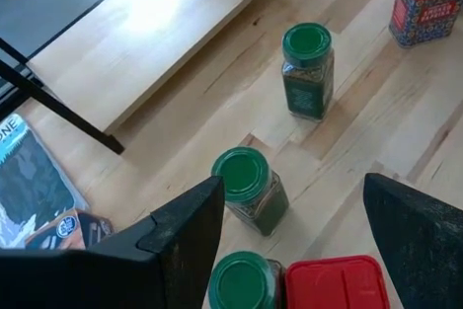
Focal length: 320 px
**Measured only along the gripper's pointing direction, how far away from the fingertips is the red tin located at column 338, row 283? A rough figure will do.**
The red tin located at column 338, row 283: 7 cm.

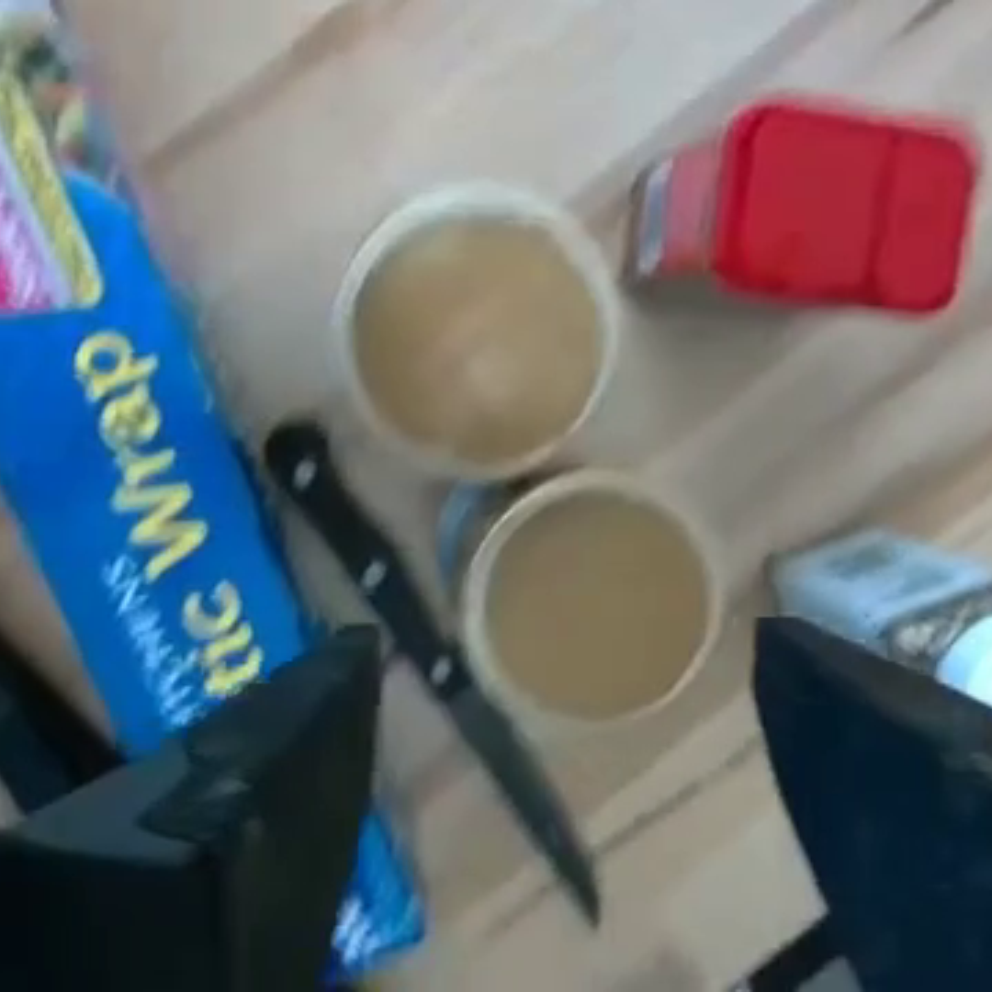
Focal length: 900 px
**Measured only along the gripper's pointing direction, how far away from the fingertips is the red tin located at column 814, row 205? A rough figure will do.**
The red tin located at column 814, row 205: 13 cm.

